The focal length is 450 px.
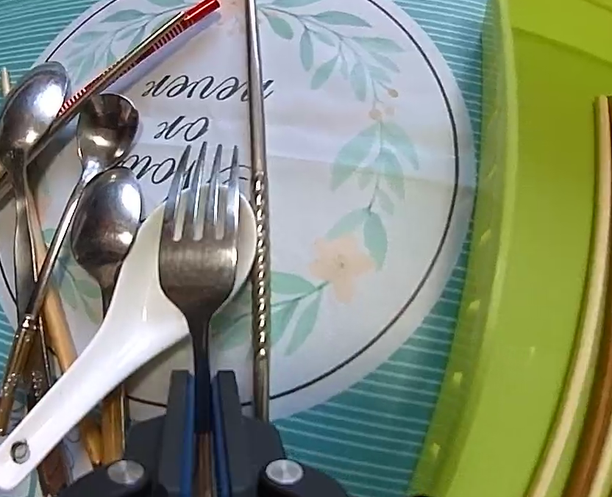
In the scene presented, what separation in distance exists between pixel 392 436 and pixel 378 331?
34mm

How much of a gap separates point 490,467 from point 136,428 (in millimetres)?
111

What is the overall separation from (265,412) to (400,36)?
0.492 feet

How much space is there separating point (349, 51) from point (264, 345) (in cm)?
11.6

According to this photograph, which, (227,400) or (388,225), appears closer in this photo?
(227,400)

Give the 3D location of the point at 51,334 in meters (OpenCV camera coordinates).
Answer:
(-0.091, 0.032, 0.143)

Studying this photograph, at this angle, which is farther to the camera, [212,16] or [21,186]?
[212,16]

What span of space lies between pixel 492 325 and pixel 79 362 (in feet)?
0.394

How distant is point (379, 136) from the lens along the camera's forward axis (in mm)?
157

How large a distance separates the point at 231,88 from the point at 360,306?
95 millimetres

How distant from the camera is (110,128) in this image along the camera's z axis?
156 mm

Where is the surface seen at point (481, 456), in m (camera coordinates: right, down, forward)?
(0.060, 0.065, 0.128)

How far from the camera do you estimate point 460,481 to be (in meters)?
0.126

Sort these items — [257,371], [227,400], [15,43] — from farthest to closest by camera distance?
1. [15,43]
2. [257,371]
3. [227,400]

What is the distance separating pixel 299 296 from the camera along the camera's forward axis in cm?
14.6

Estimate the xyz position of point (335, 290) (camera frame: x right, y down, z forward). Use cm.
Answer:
(1.0, 1.4, 14.6)

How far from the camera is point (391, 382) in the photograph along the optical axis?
0.455 feet

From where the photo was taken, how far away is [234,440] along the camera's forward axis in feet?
0.287

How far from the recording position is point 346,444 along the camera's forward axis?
135 millimetres

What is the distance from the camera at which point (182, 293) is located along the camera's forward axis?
13.1cm

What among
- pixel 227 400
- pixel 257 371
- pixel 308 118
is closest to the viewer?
pixel 227 400

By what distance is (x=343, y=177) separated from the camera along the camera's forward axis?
0.507ft

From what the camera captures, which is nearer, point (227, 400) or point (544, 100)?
point (227, 400)
